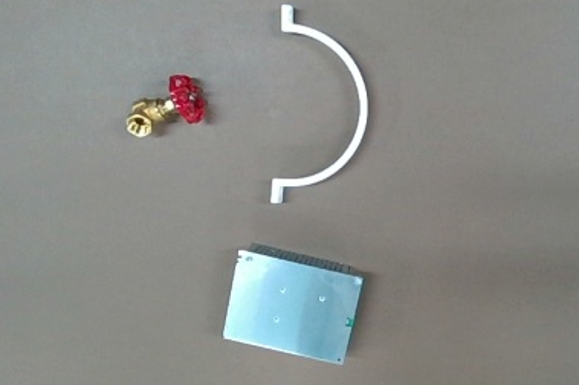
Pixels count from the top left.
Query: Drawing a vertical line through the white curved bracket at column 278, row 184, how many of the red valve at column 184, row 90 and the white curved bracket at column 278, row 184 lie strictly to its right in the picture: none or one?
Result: none
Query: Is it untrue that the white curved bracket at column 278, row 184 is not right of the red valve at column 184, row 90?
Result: yes
